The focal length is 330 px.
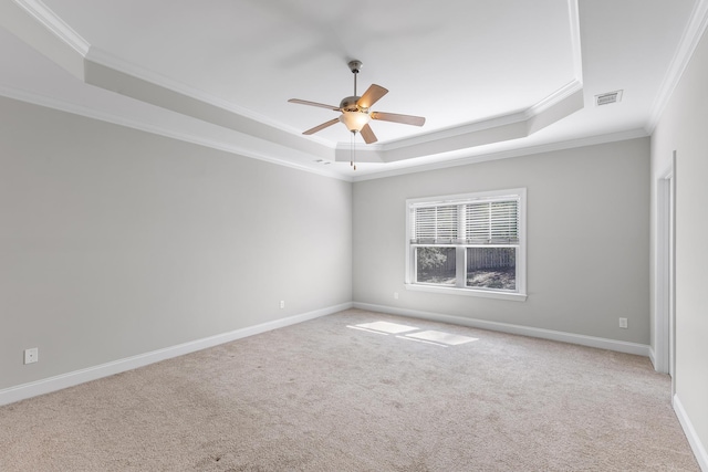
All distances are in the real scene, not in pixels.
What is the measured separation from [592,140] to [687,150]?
1.99m

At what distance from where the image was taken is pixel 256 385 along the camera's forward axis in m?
3.10

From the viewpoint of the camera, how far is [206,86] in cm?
332

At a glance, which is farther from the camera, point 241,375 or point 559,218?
point 559,218

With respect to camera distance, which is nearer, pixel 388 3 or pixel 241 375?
pixel 388 3

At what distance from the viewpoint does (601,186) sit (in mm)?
4098

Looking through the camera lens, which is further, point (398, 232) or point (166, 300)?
point (398, 232)

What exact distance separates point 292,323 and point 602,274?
14.1ft

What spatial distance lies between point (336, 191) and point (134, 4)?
166 inches

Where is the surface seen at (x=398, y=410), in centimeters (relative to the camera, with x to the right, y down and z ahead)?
(35, 138, 264)

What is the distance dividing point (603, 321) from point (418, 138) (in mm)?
3364

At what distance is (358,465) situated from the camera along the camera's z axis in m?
2.00

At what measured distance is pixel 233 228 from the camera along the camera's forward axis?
454cm

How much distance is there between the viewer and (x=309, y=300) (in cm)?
564

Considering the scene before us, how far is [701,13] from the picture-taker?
187cm

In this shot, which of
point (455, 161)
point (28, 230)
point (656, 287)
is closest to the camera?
point (28, 230)

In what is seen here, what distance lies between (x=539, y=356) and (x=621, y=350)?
1.05m

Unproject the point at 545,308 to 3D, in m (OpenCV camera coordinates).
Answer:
(2.56, 0.98, 4.47)

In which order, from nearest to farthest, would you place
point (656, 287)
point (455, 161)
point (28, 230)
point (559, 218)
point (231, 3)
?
1. point (231, 3)
2. point (28, 230)
3. point (656, 287)
4. point (559, 218)
5. point (455, 161)

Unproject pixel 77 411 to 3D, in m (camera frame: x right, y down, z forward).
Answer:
(-2.17, 1.38, 2.63)

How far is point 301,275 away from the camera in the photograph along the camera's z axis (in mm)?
5512

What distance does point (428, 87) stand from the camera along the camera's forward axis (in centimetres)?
337

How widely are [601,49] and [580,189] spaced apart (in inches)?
95.7
